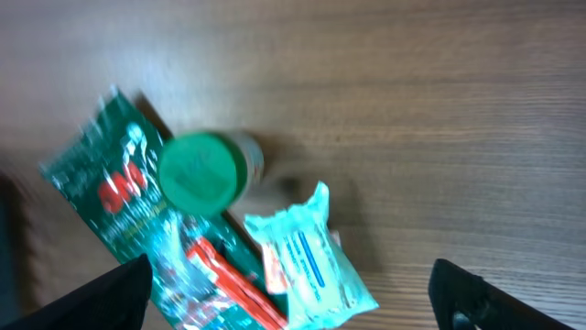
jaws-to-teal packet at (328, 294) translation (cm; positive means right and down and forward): +3.0, +12.4, +10.3
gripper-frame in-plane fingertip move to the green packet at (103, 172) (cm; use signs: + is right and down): -19.9, +6.6
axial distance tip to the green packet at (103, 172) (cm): 20.6
